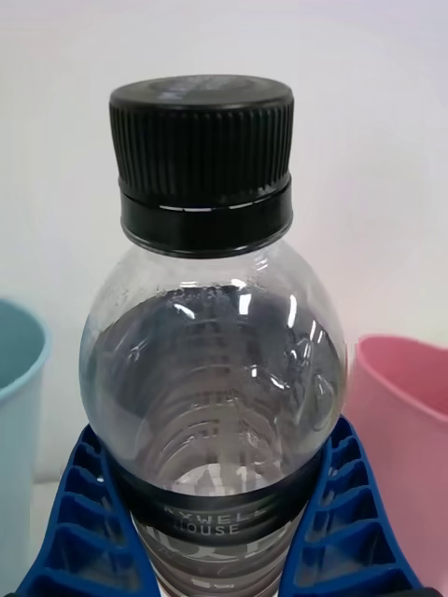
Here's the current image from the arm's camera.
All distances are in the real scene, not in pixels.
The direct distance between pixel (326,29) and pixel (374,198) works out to 170 mm.
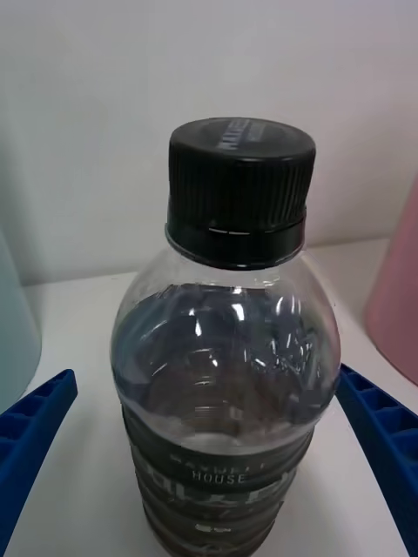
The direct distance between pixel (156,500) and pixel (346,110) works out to 319 mm.
